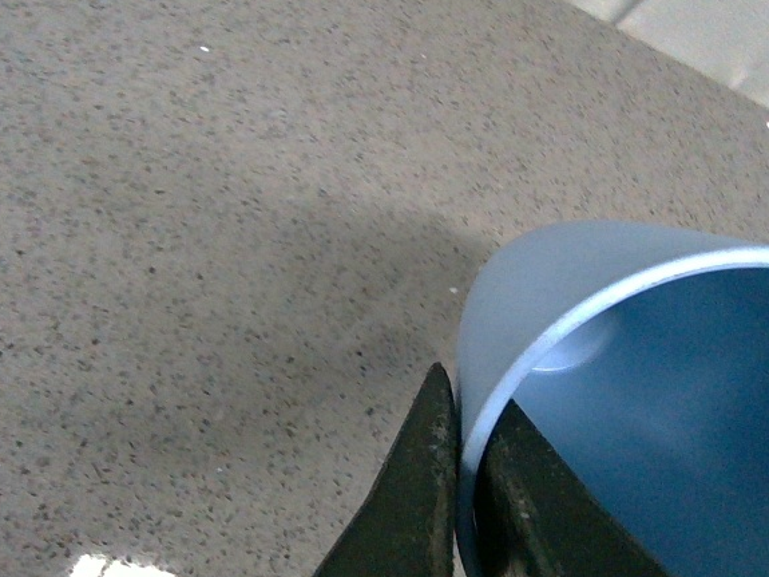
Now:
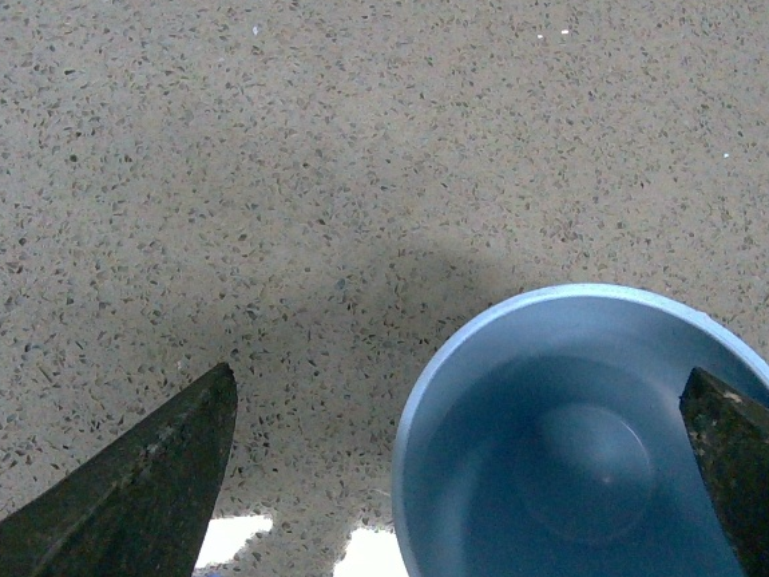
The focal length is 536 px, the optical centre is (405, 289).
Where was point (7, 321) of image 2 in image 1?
[73, 417]
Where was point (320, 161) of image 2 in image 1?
[365, 300]
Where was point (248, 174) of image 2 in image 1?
[303, 304]
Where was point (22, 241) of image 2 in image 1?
[97, 343]
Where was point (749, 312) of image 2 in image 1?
hidden
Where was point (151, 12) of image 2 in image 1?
[238, 148]
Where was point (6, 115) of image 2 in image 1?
[100, 225]
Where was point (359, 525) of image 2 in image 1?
out of view
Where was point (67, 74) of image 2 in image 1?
[159, 194]
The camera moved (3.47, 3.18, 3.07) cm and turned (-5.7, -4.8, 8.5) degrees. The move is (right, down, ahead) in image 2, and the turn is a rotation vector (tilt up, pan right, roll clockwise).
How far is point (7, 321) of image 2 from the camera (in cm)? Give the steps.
In image 1: (73, 417)
Lens distortion: small
With the camera's turn undone = (73, 417) rotated by (5.7, 4.8, -8.5) degrees = (155, 399)
Disparity in x = 155 - 7 = 148 px
Pixels from centre = 155 - 405 = -250 px
Depth = (focal length · move right - pixels from centre · move ahead) / disparity = (536 · 3.47 - (-250) · 3.07) / 148 = (1859.92 - (-767.5)) / 148 = 2627.42 / 148 = 17.8 cm
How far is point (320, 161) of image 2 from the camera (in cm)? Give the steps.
In image 1: (365, 300)
Lens distortion: small
With the camera's turn undone = (365, 300) rotated by (5.7, 4.8, -8.5) degrees = (408, 249)
Disparity in x = 408 - 320 = 88 px
Pixels from centre = 408 - 405 = 3 px
Depth = (focal length · move right - pixels from centre · move ahead) / disparity = (536 · 3.47 - 3 · 3.07) / 88 = (1859.92 - 9.21) / 88 = 1850.71 / 88 = 21.0 cm
